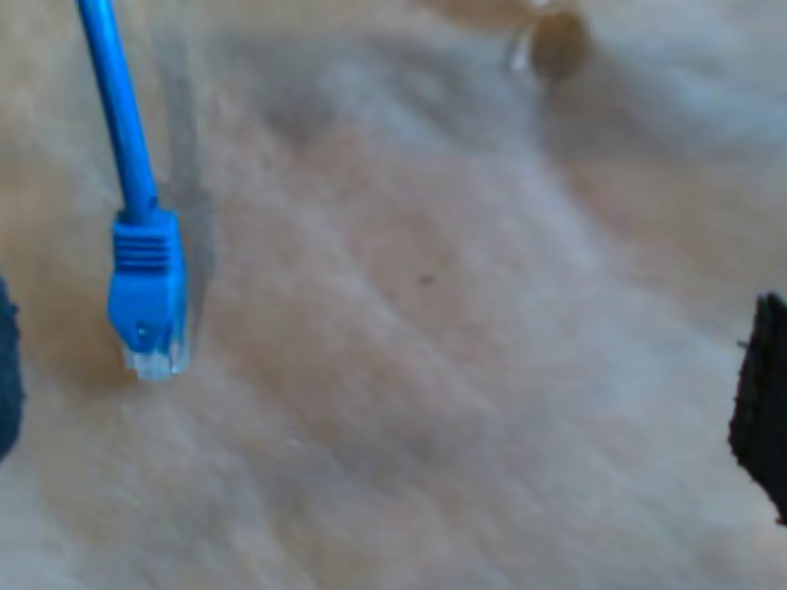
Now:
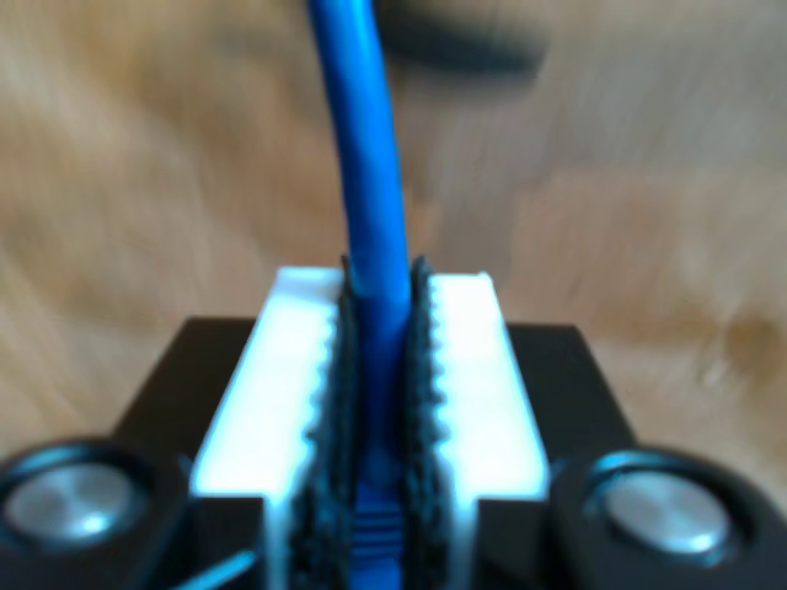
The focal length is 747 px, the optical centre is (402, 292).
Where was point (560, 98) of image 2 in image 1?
out of view
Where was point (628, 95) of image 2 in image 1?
out of view
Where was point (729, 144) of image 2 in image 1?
out of view
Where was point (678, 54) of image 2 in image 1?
out of view
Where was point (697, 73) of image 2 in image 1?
out of view
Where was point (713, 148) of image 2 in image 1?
out of view
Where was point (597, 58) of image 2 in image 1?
out of view
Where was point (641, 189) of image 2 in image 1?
out of view
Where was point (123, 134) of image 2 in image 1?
out of view
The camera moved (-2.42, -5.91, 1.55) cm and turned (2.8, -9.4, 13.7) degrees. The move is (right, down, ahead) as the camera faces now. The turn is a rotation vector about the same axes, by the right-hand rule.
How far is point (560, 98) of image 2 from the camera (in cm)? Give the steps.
Same point in image 1: out of view, so can't triangulate
Depth: about 17.7 cm
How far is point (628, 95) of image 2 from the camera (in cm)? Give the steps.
Same point in image 1: out of view, so can't triangulate
Depth: about 17.6 cm
